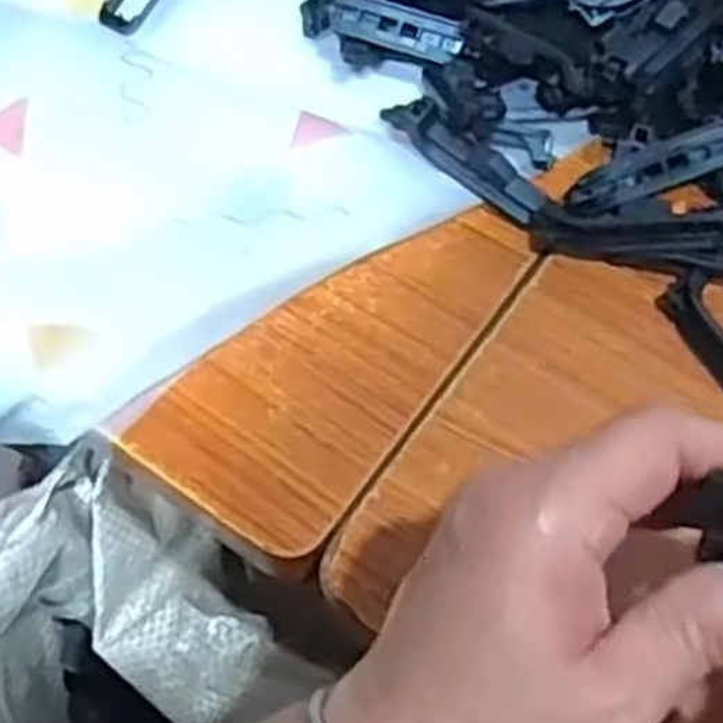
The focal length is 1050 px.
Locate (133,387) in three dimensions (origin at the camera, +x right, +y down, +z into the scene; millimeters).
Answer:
(-87, 10, 400)

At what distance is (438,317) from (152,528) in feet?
0.577

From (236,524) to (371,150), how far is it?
16.3 centimetres

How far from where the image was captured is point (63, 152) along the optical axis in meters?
0.431

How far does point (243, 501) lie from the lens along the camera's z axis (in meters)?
0.384

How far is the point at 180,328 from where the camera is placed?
15.84 inches

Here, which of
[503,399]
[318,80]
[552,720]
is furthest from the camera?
[318,80]

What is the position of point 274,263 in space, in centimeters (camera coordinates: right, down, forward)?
(-3.4, -3.9, 41.0)

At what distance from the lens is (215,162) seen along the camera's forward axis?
1.408 feet

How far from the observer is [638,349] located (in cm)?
41.4

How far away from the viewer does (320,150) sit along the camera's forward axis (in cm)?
43.2

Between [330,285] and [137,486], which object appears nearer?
[330,285]

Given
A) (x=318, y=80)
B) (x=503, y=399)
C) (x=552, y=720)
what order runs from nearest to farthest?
(x=552, y=720) < (x=503, y=399) < (x=318, y=80)

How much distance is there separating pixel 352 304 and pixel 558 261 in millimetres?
86

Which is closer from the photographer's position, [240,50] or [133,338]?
[133,338]

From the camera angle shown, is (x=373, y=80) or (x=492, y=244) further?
(x=373, y=80)

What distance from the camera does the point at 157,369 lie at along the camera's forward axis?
402 mm

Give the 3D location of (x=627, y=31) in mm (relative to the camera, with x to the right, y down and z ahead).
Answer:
(106, -132, 418)

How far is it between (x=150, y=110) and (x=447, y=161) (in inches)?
4.99

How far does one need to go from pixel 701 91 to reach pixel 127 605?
0.330 metres

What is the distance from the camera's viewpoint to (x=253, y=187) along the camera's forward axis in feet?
1.394

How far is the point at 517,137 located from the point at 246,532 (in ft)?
0.649

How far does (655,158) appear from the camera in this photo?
41.9cm
